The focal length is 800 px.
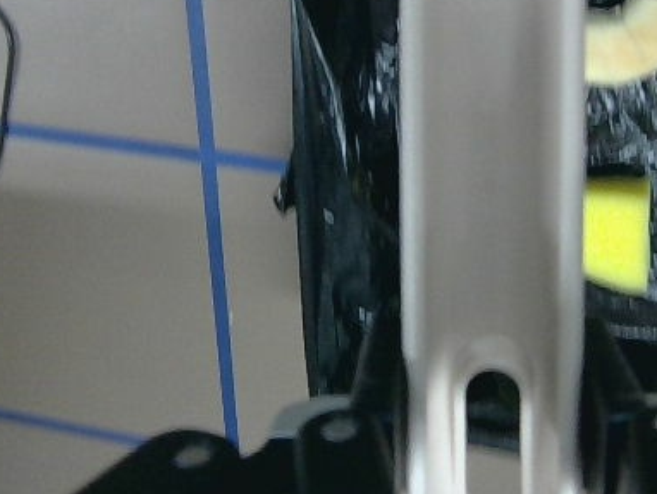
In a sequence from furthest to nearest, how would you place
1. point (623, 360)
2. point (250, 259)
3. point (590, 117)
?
point (250, 259) > point (590, 117) > point (623, 360)

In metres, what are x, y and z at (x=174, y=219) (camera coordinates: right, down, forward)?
(-0.093, -0.017, 0.503)

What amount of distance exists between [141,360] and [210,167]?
15.8 centimetres

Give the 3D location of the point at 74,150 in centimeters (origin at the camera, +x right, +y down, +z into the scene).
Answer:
(-15.3, -5.9, 50.4)

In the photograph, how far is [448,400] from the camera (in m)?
0.147

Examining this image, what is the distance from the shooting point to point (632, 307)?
1.412 feet

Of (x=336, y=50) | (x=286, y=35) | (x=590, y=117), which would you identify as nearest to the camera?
(x=336, y=50)

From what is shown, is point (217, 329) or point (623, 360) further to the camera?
point (217, 329)

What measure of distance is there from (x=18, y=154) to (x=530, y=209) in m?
0.445

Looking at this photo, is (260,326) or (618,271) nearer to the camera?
(618,271)

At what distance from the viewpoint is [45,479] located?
650 mm

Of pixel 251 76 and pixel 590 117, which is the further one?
pixel 251 76

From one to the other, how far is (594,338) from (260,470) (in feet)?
0.213

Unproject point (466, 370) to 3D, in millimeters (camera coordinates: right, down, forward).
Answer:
(25, 23, 146)

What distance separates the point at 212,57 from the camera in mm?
445

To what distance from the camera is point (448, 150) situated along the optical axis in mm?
141

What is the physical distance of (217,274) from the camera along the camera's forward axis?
511 millimetres

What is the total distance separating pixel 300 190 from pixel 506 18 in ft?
0.774

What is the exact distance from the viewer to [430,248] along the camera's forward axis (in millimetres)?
144

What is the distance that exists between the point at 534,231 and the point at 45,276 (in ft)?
1.547

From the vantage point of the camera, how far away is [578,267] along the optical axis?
13.9 centimetres

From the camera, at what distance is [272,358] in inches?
20.78

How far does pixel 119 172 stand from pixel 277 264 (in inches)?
4.37
